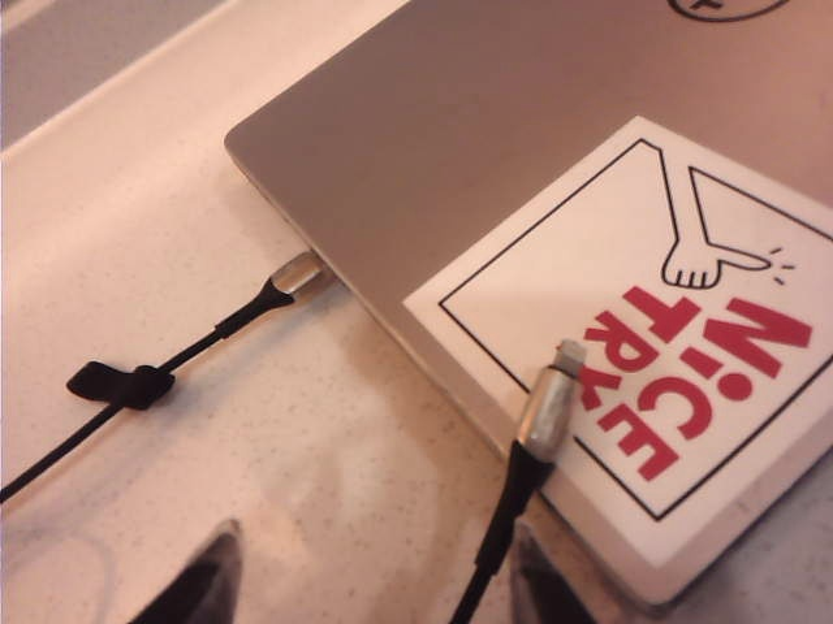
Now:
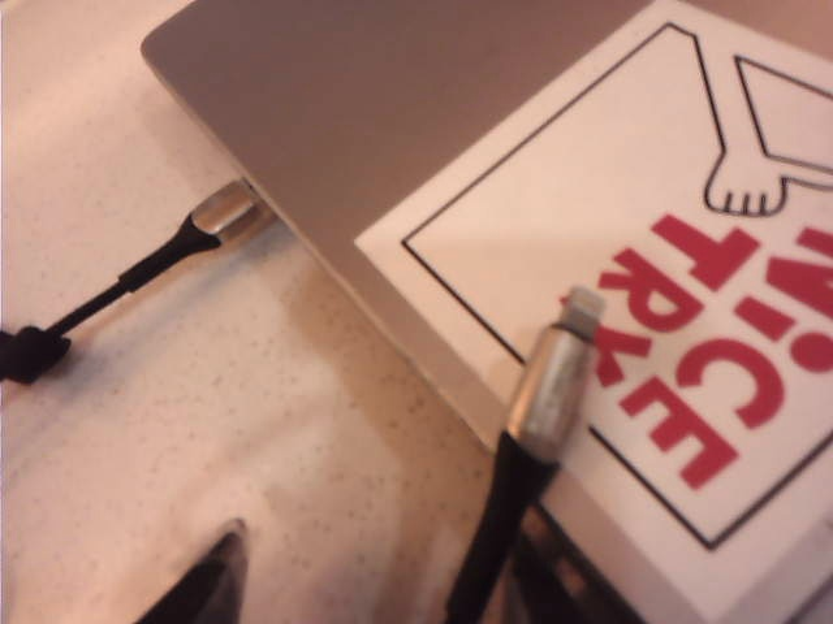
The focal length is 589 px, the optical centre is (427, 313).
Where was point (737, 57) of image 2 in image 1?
[690, 168]
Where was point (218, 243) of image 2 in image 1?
[291, 300]
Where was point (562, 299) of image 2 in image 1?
[557, 348]
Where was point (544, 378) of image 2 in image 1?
[543, 403]
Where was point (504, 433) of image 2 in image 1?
[514, 441]
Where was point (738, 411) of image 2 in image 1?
[680, 427]
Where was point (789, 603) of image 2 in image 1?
[709, 556]
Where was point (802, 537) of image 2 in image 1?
[720, 512]
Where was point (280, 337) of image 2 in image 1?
[341, 374]
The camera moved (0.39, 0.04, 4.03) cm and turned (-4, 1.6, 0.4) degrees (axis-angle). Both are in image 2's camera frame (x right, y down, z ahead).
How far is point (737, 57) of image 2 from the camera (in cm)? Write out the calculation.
Same point in image 1: (690, 168)
Lens distortion: small
Corrected for the turn = (690, 168) rotated by (4, -1.6, -0.4) degrees = (674, 124)
Disparity in y = 124 − 57 = 67 px
Pixels from centre = 124 − 313 = -189 px
Depth = (focal length × move down − pixels from centre × move ahead) ÷ disparity = (589 × 0.04 − (-189) × 4.03) ÷ 67 = (23.56 − (-761.67)) ÷ 67 = 785.23 ÷ 67 = 11.7 cm
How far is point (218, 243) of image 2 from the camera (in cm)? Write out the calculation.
Same point in image 1: (291, 300)
Lens distortion: small
Corrected for the turn = (291, 300) rotated by (4, -1.6, -0.4) degrees = (273, 260)
Disparity in x = 273 − 218 = 55 px
Pixels from centre = 273 − 427 = -154 px
Depth = (focal length × move right − pixels from centre × move ahead) ÷ disparity = (589 × 0.39 − (-154) × 4.03) ÷ 55 = (229.71 − (-620.62)) ÷ 55 = 850.33 ÷ 55 = 15.5 cm
